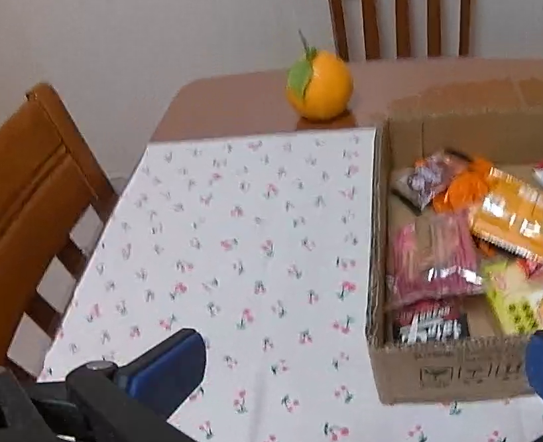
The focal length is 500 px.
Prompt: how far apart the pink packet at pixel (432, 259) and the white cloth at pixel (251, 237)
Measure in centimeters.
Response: I'd say 18.9 centimeters.

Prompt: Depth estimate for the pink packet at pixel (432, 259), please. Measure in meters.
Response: Close to 0.330 meters.

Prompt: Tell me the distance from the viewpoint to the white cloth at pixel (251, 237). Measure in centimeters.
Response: 46.6 centimeters.

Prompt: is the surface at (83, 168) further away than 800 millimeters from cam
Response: No.

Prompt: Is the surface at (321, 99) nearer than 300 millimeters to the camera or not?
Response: No.

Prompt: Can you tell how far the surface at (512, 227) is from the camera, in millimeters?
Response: Somewhere near 341 millimeters.

